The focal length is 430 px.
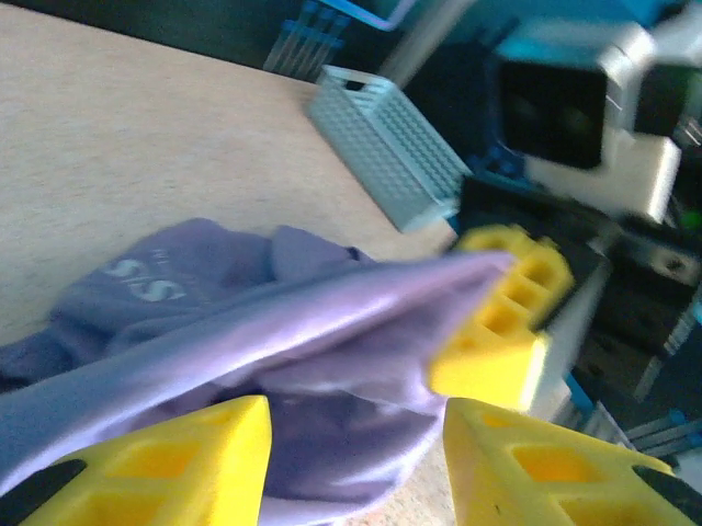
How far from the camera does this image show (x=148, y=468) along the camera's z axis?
2.75 inches

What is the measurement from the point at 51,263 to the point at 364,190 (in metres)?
0.447

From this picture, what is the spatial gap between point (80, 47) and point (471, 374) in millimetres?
568

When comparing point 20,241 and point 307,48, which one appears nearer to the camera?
point 20,241

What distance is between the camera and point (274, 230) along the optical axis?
49.5 centimetres

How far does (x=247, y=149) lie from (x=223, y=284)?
26.1 centimetres

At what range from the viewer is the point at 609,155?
0.144m

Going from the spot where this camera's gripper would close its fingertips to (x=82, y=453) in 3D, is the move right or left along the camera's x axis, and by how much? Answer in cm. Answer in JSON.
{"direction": "left", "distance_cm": 4.4}

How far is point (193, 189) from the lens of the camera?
0.458m

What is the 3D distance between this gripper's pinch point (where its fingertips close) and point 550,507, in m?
0.046

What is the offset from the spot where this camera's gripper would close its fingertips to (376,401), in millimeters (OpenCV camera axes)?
(8, 14, 54)

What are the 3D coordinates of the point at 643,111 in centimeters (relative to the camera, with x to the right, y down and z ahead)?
(9.1, -4.7, 13.2)

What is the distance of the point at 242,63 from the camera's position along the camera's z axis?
685 mm

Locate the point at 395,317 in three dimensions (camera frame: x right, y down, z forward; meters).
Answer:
(0.015, 0.019, 0.147)

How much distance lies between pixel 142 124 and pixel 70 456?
0.480m

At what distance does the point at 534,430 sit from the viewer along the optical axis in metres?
0.074

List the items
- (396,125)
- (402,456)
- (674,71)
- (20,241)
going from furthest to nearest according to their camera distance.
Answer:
(396,125) → (20,241) → (402,456) → (674,71)

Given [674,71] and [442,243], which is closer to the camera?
[674,71]

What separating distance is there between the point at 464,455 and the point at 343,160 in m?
0.640

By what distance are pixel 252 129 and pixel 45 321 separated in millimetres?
380

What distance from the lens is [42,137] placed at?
1.256 ft

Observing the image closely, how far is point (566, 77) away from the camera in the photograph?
0.131 m

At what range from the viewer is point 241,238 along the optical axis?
1.375ft

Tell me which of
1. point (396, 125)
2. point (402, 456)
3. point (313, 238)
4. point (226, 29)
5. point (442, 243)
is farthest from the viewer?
point (396, 125)

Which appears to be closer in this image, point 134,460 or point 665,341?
point 134,460

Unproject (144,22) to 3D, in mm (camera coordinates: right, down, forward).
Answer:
(-270, -313, 551)

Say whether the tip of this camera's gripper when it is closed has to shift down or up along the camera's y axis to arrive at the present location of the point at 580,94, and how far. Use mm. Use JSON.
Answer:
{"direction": "up", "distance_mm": 87}
